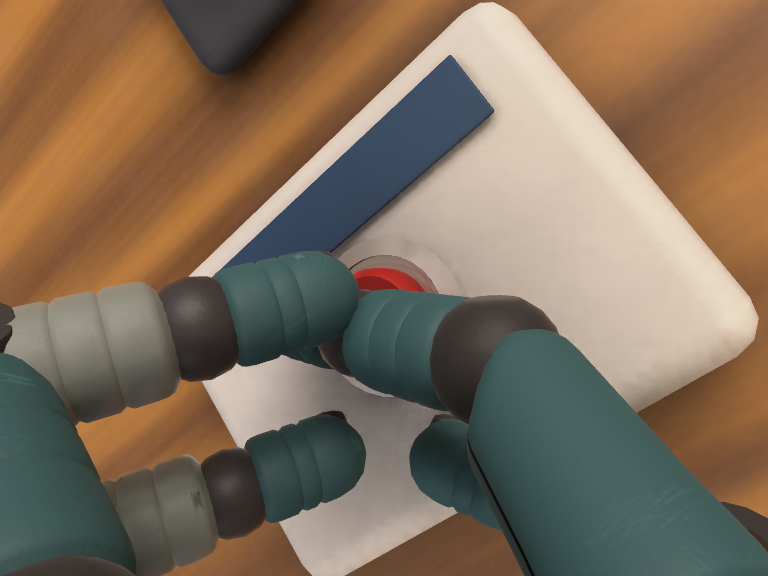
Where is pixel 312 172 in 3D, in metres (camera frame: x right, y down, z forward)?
(-0.017, -0.028, 0.134)

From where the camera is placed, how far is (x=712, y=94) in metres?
0.12

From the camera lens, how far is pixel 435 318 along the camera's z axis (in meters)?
0.08

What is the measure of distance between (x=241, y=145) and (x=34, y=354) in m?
0.12

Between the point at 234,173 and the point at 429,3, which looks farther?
the point at 234,173

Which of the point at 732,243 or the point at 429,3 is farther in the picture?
the point at 429,3

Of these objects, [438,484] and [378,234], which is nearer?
[438,484]

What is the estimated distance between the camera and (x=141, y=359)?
0.07m

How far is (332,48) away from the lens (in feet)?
0.54

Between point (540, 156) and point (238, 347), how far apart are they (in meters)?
0.07

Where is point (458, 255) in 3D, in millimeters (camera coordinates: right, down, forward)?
(16, -7, 119)

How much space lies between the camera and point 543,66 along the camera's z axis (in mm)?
113

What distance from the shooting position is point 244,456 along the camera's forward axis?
0.10 m

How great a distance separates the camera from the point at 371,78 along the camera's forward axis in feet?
0.52

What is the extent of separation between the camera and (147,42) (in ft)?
0.64

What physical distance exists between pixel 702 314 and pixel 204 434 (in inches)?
6.06

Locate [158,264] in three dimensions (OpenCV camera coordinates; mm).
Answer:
(-79, -8, 195)

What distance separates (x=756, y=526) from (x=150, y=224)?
7.37 inches

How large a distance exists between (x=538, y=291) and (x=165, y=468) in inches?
3.05

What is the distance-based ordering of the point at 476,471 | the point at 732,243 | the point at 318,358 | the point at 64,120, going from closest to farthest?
the point at 476,471 → the point at 318,358 → the point at 732,243 → the point at 64,120

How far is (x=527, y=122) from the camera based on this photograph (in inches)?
4.43

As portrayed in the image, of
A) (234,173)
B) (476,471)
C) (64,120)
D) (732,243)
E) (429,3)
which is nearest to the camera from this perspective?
(476,471)
